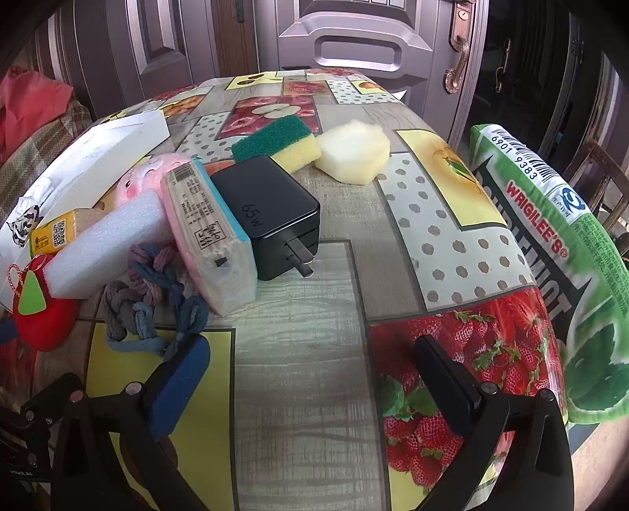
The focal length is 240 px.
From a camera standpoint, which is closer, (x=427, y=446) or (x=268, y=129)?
(x=427, y=446)

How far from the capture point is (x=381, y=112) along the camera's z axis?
27.8cm

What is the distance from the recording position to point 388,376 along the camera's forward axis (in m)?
0.104

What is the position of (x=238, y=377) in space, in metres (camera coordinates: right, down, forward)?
(-0.035, 0.053, 0.103)

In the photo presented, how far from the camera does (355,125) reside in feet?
0.619

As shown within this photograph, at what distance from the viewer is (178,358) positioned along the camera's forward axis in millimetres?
84

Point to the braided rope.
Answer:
[157,299]

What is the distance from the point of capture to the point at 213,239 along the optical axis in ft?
0.280

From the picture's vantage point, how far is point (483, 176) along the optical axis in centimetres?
39.4

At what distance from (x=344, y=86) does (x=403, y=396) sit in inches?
18.96

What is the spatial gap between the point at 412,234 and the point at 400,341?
0.075m

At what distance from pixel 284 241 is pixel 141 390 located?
9.0 centimetres

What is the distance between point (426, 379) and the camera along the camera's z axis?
3.56 inches

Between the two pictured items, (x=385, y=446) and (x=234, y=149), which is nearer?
(x=385, y=446)

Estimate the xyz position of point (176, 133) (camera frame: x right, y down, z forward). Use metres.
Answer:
(-0.186, -0.183, 0.261)

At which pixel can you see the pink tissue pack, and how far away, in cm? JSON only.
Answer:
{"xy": [208, 236], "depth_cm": 8.7}

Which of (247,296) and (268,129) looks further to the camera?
(268,129)

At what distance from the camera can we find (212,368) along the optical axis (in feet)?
0.343

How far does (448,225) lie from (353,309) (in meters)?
0.098
